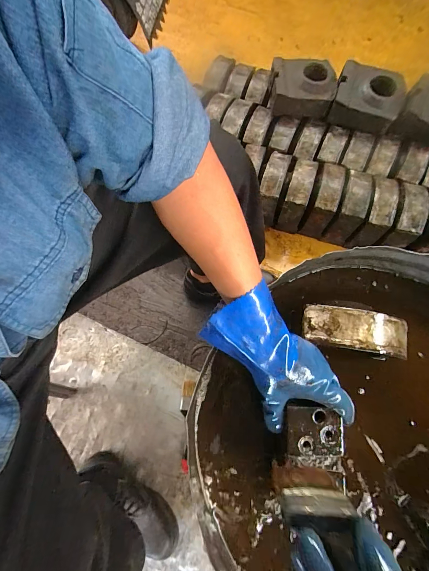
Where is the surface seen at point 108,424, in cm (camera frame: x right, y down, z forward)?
(-28.4, 37.2, 73.5)

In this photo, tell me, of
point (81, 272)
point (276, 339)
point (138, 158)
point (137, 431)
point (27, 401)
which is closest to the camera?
point (138, 158)

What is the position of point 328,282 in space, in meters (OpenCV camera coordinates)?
(0.234, -0.005, 0.561)

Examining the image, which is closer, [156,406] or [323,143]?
[156,406]

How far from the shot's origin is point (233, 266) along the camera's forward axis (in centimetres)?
31.7

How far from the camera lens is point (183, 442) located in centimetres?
70.4

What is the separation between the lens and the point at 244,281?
1.056ft

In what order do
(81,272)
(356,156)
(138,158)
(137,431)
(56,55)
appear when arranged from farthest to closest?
(356,156), (137,431), (81,272), (138,158), (56,55)

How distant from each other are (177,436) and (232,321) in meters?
0.53

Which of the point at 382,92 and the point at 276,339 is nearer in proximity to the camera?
the point at 276,339

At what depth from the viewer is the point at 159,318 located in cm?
82.5

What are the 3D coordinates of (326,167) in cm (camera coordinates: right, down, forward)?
(32.7, -34.4, 80.2)

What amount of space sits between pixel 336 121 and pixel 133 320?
858 mm

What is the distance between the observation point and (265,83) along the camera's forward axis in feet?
3.00

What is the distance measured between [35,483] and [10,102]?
0.42 metres

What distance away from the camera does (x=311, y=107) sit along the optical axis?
816mm

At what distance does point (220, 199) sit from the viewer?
0.946 feet

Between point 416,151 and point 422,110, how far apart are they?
104mm

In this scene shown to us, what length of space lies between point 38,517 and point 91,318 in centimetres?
55.8

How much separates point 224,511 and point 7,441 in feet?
1.02

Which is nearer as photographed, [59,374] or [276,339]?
[276,339]

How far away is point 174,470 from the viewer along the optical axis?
0.69 metres

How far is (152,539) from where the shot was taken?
59.6 centimetres
